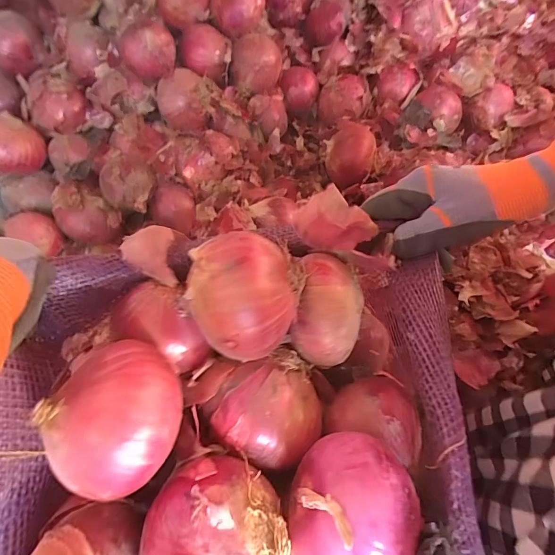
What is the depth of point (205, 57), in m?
0.51
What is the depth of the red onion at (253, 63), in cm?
56.2
